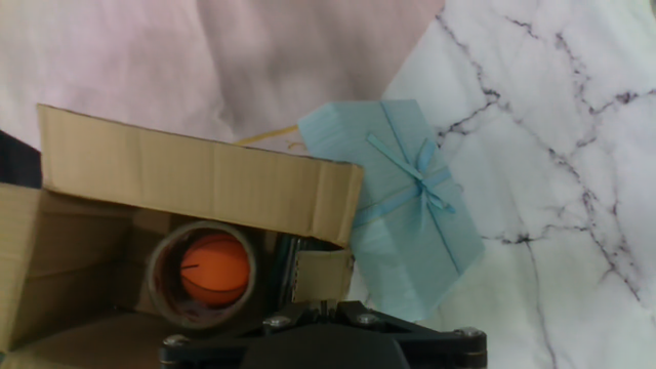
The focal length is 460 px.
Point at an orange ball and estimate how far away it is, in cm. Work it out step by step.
Position in the image: (215, 271)
Edges: (207, 235), (223, 305)
Size in the image = √((223 − 207)² + (305 − 235)²) = 72 px
Physical size ≈ 6.0 cm
Distance = focal length × physical size ÷ size in the image = 460 × 6.0 ÷ 72 = 38.3 cm
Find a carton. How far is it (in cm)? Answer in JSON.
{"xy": [137, 180], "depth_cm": 28.9}
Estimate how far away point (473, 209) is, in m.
0.431
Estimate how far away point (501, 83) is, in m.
0.441
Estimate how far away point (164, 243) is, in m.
0.367
